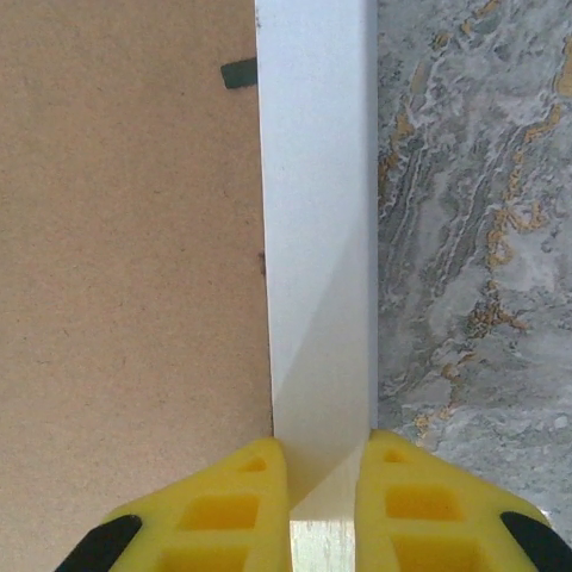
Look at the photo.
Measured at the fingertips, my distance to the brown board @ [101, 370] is 6.7 cm.
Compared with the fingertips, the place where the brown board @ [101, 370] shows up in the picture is higher.
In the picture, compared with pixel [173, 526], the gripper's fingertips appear higher.
